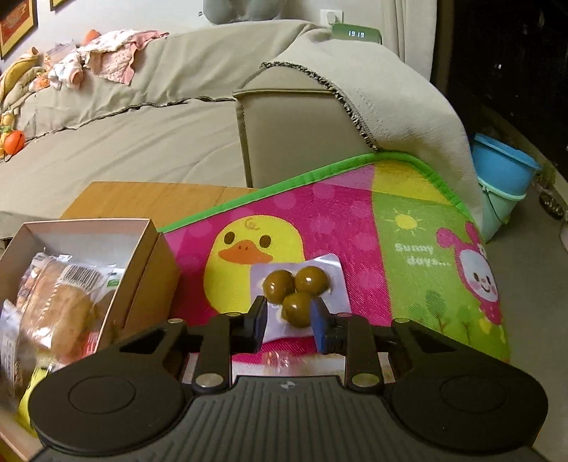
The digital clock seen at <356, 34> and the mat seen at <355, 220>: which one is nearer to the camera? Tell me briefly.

It's the mat.

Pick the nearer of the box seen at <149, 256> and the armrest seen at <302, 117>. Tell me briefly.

The box is closest.

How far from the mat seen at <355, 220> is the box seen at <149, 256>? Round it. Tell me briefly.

I get 8 in.

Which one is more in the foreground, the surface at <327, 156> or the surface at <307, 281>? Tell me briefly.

The closer one is the surface at <307, 281>.

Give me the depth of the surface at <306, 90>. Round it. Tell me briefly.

Close to 9 in.

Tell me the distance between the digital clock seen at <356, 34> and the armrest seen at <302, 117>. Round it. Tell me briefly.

Somewhere around 25 in.

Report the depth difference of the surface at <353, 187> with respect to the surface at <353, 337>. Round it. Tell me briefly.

The gap is 8 in.

